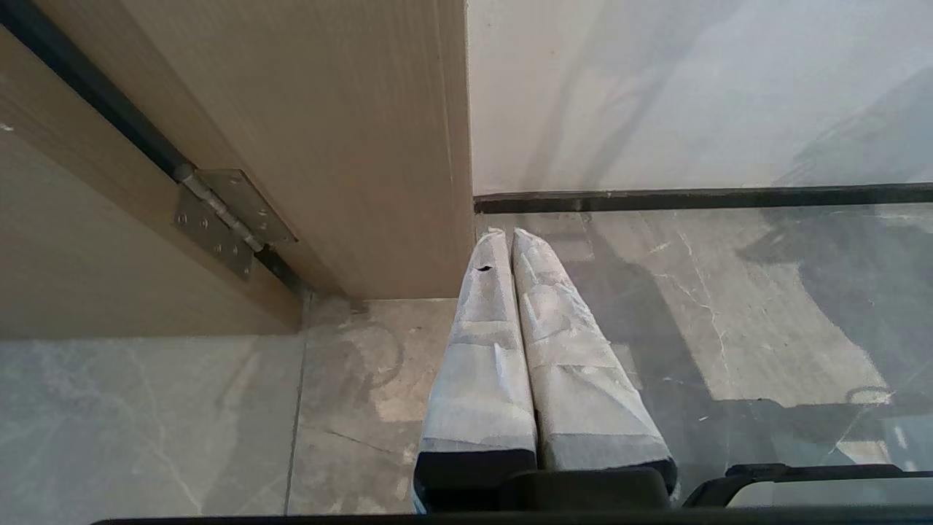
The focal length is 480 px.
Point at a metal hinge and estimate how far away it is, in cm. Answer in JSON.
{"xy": [228, 219], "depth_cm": 50.4}
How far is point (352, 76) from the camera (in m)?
0.313
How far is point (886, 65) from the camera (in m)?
0.521
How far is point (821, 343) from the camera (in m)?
0.702
